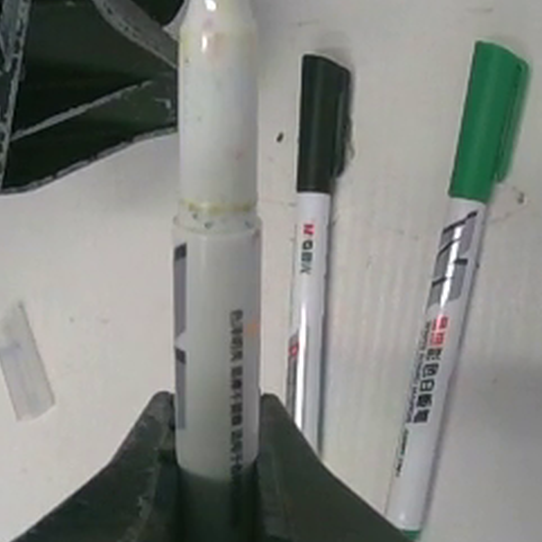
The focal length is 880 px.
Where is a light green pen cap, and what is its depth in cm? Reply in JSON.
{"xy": [498, 70], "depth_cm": 22.9}
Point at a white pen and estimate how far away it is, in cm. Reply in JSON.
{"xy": [217, 226], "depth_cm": 9.5}
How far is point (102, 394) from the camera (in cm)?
32.2
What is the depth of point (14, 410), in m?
0.345
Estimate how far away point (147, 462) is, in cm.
11.0
